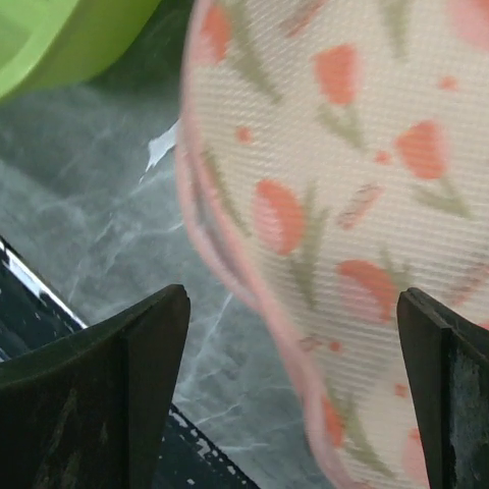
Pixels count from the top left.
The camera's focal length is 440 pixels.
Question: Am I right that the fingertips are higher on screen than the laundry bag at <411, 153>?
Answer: No.

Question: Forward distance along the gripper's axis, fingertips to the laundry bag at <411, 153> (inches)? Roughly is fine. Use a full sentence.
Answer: The along-axis distance from the fingertips to the laundry bag at <411, 153> works out to 2 inches.

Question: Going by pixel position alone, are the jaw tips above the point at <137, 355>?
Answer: Yes.

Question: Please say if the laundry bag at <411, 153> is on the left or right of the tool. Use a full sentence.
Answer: In this image, the laundry bag at <411, 153> sits on the gripper's right.

